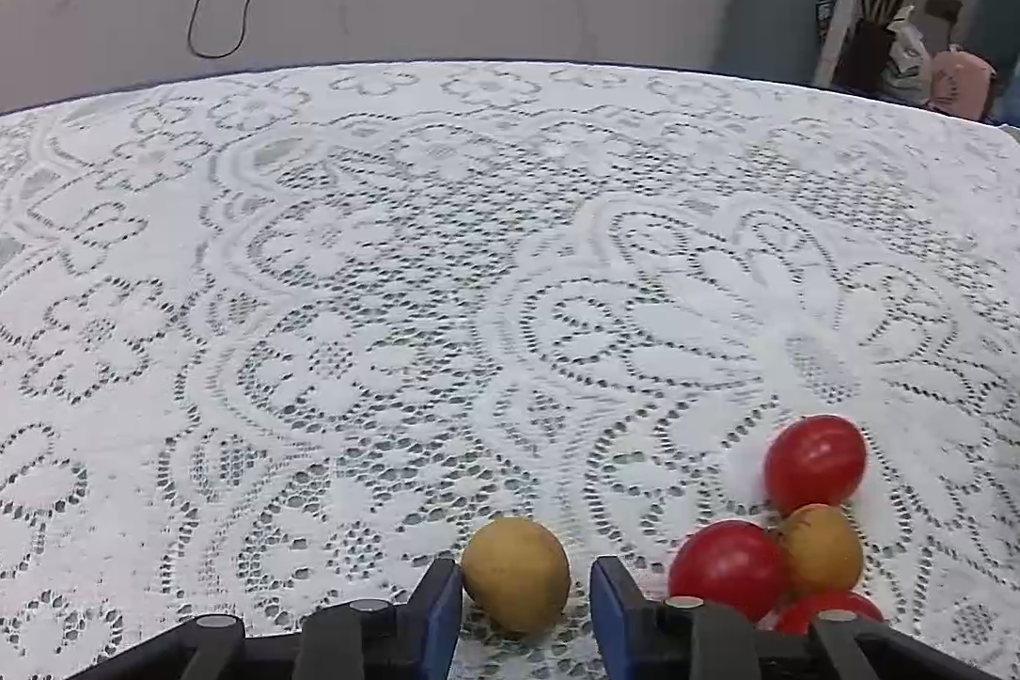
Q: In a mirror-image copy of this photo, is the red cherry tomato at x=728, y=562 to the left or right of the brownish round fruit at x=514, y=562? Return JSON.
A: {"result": "left"}
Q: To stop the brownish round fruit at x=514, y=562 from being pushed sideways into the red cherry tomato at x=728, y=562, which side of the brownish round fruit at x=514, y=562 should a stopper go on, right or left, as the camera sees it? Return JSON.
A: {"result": "right"}
